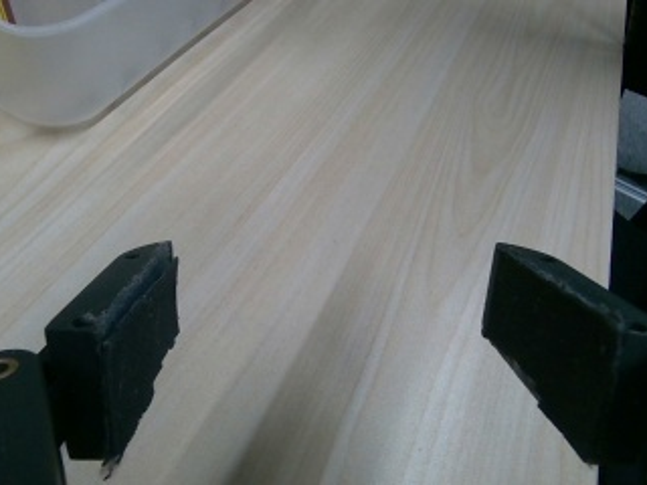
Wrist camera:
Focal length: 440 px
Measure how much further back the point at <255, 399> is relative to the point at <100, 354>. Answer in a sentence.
In this image, the point at <255, 399> is behind the point at <100, 354> by roughly 7.5 centimetres.
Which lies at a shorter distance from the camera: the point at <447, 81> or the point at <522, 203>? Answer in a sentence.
Of the point at <447, 81> and the point at <522, 203>, the lower depth value goes to the point at <522, 203>.
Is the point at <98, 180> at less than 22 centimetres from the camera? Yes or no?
yes
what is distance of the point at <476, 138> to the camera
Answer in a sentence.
The point at <476, 138> sits 23.7 centimetres from the camera.
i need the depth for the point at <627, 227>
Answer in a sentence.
The point at <627, 227> is at a depth of 34.1 centimetres.
